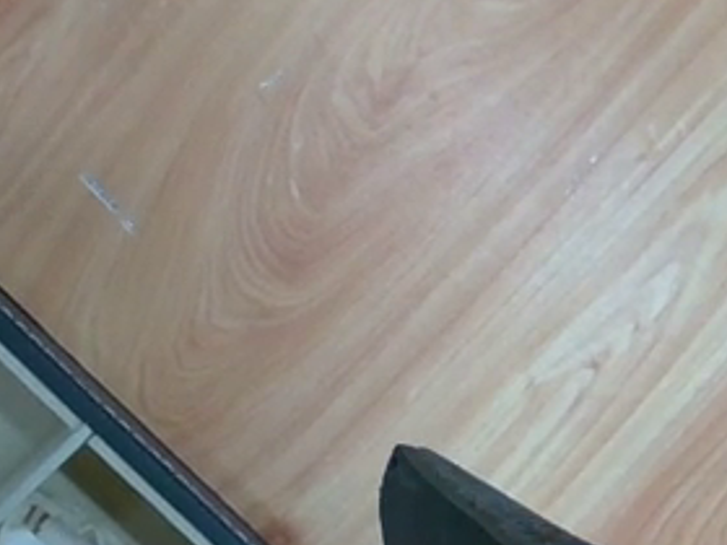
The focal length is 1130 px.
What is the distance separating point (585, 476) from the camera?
32.9 cm

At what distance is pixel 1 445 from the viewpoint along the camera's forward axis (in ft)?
0.955

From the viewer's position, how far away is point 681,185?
0.335 meters

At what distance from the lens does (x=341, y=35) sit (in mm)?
315

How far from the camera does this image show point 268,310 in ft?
1.019

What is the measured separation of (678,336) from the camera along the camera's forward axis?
1.099ft

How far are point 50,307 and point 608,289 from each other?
0.153m

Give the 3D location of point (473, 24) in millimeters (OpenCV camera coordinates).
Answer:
(27, -67, 323)

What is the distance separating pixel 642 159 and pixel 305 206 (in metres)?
0.093

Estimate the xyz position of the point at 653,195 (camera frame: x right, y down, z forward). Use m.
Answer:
(0.076, -0.020, 0.334)

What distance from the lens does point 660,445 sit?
1.096 ft

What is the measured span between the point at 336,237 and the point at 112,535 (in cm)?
10.1

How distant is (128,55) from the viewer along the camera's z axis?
302 mm

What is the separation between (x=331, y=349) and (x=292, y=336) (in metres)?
0.011

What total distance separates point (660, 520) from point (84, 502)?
0.525 feet

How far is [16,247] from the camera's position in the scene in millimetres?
295

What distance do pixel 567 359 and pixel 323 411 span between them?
2.70 inches

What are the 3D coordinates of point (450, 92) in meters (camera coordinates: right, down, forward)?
(0.021, -0.049, 0.322)
